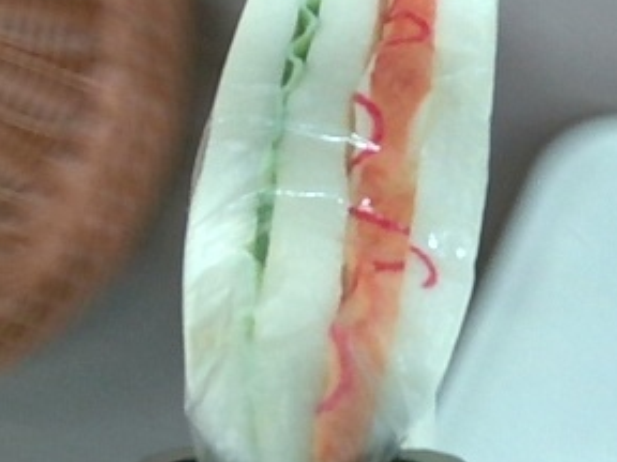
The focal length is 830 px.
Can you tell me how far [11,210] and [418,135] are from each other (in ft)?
0.702

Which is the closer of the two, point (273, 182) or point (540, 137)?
point (273, 182)

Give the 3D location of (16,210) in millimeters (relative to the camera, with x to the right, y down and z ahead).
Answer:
(-104, -8, 309)

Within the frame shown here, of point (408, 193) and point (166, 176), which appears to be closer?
point (408, 193)

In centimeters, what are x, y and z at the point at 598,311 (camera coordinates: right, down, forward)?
(11.3, 3.1, 31.8)

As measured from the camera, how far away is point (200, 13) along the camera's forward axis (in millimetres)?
294

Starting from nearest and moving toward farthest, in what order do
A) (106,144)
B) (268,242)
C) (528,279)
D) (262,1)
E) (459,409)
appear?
(268,242)
(262,1)
(106,144)
(528,279)
(459,409)

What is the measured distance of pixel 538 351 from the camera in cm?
32.8

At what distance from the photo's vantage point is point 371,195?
0.132 meters

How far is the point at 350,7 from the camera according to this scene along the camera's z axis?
5.85 inches

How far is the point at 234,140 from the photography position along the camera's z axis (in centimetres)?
13.8

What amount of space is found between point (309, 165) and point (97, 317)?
0.760 feet

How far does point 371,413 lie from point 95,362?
25.1 cm

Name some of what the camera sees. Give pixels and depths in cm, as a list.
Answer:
- sandwich (343, 266): 12.7 cm

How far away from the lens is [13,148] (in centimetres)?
30.5

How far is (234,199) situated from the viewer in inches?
5.25

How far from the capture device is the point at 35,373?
1.174ft

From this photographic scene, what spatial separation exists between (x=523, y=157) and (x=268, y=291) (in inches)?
7.80
